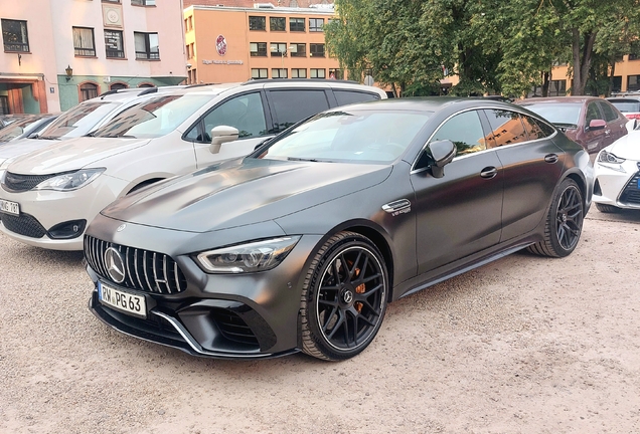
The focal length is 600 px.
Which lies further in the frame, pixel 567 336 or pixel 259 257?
pixel 567 336

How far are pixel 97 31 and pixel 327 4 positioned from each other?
48.2m

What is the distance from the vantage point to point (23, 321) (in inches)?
173

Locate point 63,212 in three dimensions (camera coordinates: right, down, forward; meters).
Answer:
(-2.36, -0.04, 5.51)

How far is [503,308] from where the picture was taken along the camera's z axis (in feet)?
14.5

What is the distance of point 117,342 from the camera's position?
3965 millimetres

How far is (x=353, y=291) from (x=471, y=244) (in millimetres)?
1303

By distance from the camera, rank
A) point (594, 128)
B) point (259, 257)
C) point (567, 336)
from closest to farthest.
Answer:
point (259, 257), point (567, 336), point (594, 128)

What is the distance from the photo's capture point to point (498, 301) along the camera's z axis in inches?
180

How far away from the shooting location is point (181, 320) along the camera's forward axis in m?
3.26

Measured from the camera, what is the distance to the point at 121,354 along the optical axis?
3.79 meters

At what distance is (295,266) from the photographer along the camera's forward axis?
3260 millimetres

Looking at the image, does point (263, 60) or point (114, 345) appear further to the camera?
point (263, 60)

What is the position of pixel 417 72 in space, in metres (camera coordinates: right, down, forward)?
(4.86, -7.23, 29.91)

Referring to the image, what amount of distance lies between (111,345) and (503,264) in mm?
3498

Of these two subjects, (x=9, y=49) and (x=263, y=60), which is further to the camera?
(x=263, y=60)

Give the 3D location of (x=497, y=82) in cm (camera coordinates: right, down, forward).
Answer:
(949, -718, 3194)

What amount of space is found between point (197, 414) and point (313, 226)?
1177mm

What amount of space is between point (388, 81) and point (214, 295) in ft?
105

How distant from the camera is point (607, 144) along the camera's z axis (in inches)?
432

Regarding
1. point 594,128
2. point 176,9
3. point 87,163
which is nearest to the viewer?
point 87,163

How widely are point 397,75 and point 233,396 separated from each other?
2946 centimetres

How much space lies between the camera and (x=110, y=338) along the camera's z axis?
404 centimetres
